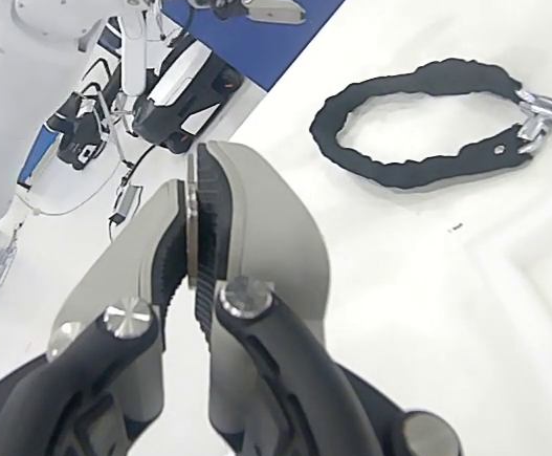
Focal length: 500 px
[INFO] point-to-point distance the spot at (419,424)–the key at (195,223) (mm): 60
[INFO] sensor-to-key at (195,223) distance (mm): 117
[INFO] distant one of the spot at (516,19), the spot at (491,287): spot at (516,19)
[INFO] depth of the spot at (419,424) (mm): 80
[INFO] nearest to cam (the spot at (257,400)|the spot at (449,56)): spot at (257,400)
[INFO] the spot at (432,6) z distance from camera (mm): 603
